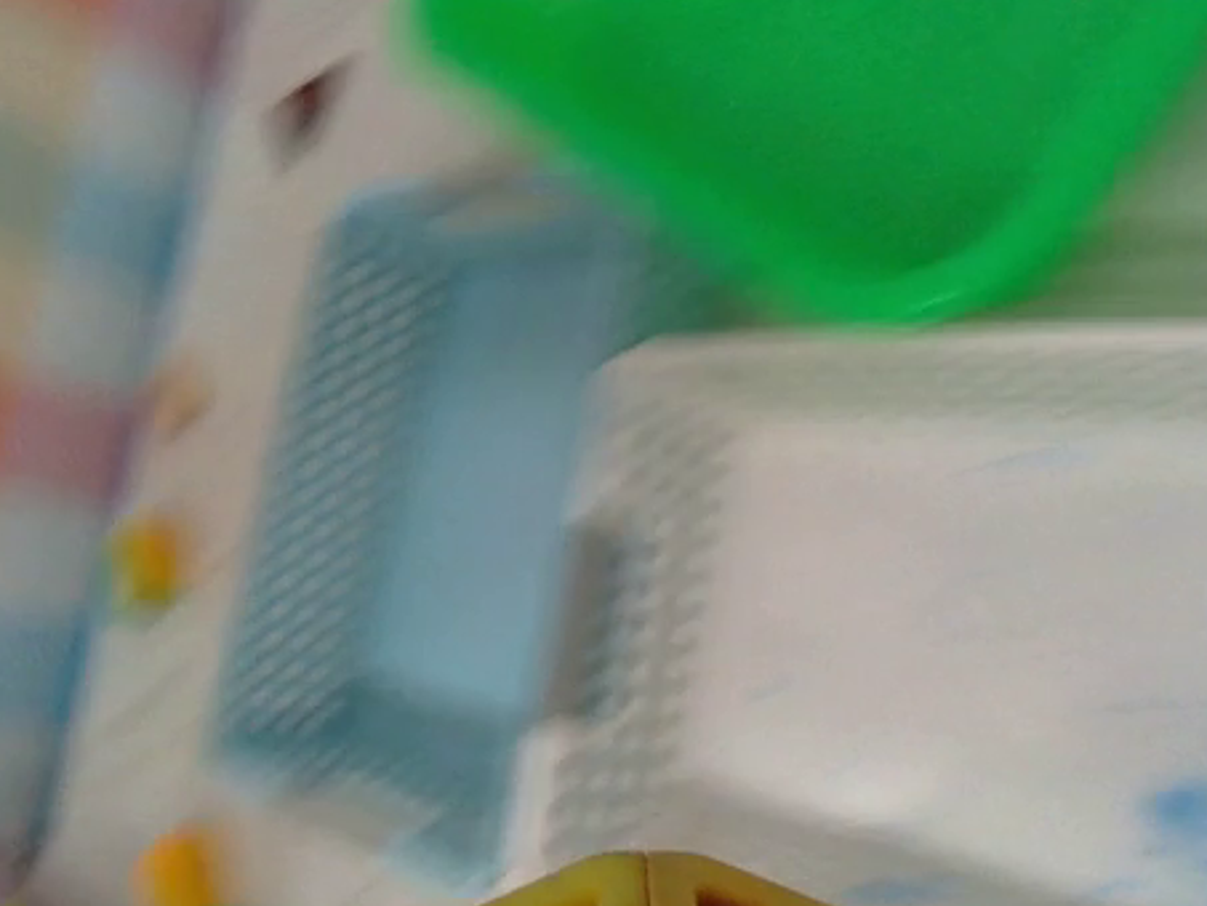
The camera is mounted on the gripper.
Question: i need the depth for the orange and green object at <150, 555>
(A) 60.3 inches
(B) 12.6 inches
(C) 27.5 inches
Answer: (C)

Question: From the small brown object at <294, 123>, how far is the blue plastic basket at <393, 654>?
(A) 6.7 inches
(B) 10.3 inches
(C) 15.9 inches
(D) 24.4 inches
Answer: (C)

